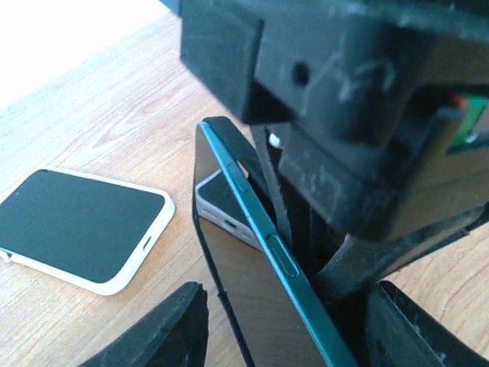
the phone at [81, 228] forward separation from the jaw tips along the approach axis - 132 mm
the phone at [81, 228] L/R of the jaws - left
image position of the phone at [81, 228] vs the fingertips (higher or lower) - higher
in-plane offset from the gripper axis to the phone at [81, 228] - 141 mm left, 64 mm down
